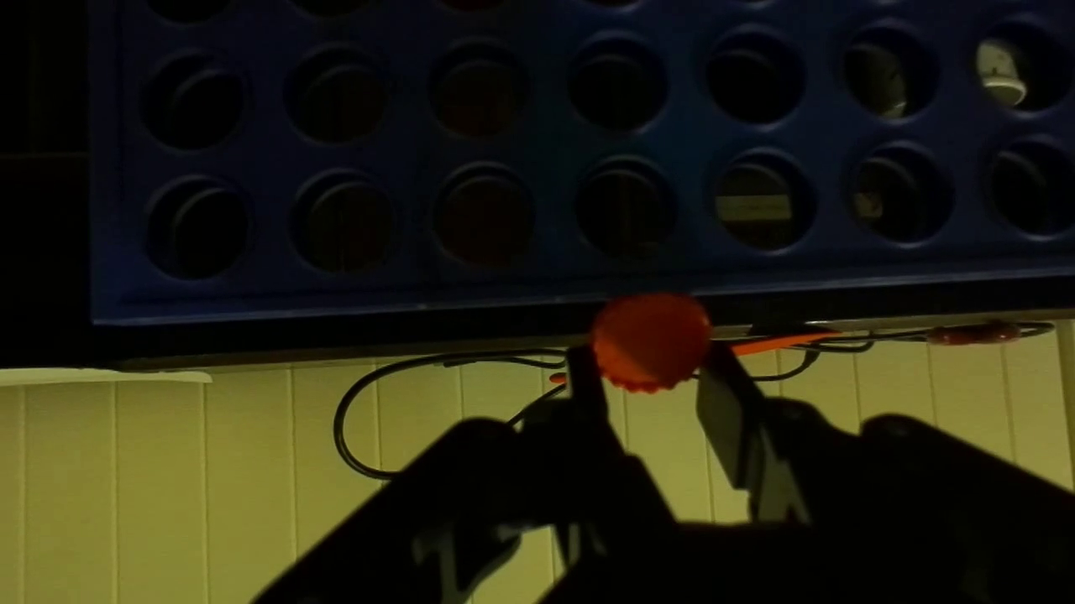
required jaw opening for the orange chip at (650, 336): 3.1 centimetres.
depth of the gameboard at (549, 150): 15.4 centimetres.
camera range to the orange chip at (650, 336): 15.9 centimetres.
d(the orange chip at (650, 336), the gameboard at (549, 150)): 5.4 centimetres.
